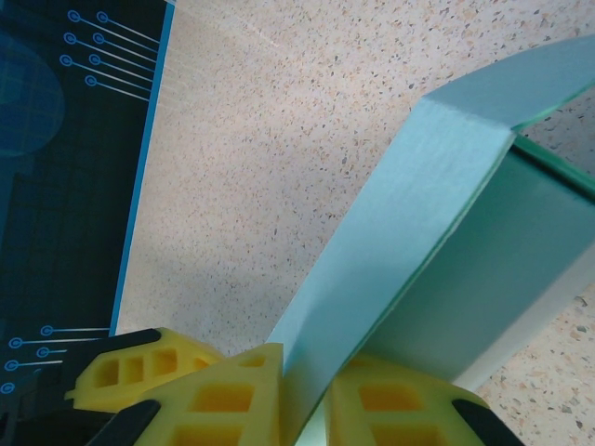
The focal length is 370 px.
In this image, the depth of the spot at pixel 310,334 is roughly 87 mm.
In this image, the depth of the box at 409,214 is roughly 70 mm.
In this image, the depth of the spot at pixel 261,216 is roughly 319 mm.
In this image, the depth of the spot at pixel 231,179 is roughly 370 mm.
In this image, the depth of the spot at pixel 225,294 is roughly 348 mm.
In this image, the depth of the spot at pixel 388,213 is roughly 77 mm.
